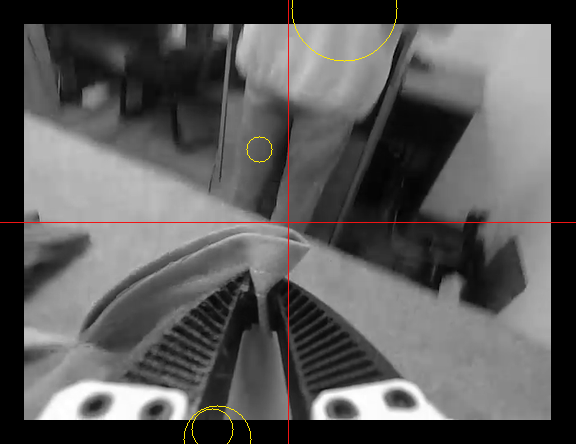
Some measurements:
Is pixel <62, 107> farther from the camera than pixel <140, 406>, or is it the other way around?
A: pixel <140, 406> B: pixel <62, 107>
B: pixel <62, 107>
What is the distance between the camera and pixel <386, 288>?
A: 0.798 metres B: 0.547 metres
B: 0.547 metres
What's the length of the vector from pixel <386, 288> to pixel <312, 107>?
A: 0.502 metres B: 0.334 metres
A: 0.502 metres
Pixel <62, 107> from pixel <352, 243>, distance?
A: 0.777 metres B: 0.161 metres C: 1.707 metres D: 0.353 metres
C: 1.707 metres
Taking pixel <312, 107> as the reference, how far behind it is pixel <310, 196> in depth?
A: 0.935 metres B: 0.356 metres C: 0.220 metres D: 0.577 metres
C: 0.220 metres
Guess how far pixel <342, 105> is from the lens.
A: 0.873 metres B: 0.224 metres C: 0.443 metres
A: 0.873 metres
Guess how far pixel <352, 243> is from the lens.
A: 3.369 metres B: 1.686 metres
B: 1.686 metres
